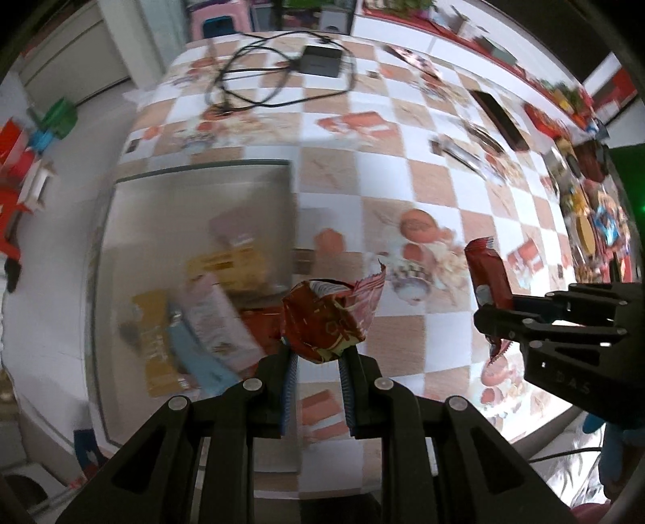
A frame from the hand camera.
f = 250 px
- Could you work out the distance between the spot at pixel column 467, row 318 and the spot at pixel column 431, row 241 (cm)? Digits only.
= 9.9
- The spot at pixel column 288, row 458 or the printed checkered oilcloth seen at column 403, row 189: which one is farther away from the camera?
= printed checkered oilcloth seen at column 403, row 189
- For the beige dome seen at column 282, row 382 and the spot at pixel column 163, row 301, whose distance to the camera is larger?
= can't see any beige dome
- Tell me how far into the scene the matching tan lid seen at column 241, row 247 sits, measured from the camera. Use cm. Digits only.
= not in frame
